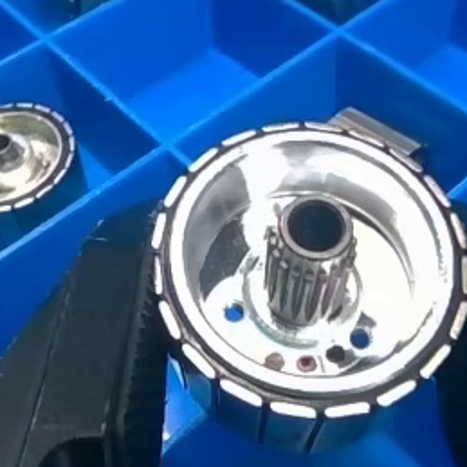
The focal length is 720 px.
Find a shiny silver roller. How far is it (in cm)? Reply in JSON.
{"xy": [311, 271], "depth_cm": 7.6}
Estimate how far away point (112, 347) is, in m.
0.067
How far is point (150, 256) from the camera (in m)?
0.082
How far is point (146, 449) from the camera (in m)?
0.070
